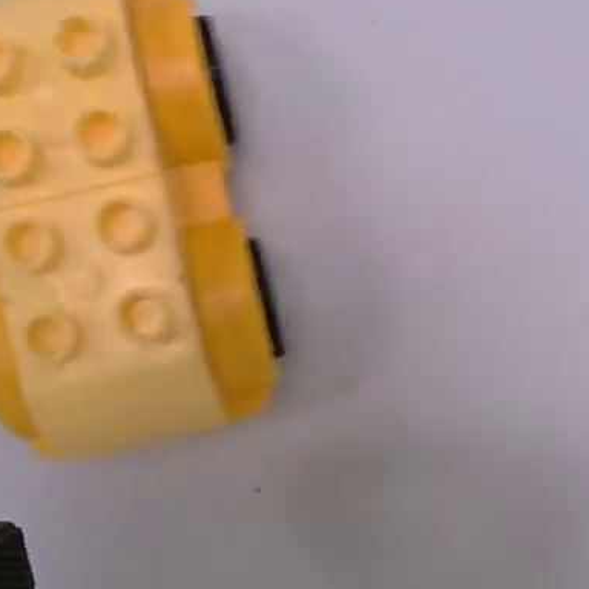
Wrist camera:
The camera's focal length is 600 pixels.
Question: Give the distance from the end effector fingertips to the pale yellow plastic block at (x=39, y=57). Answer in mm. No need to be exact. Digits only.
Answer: 96

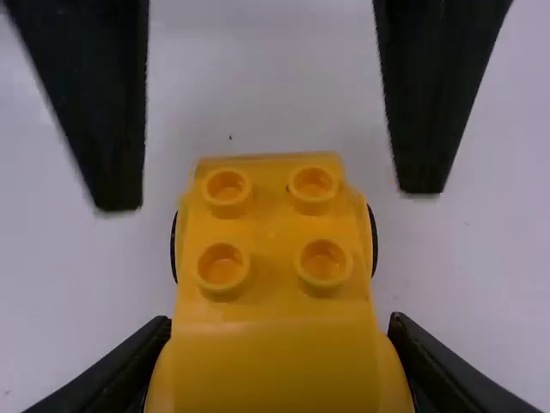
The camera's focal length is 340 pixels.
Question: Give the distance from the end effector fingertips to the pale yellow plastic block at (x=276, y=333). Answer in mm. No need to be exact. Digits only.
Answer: 38

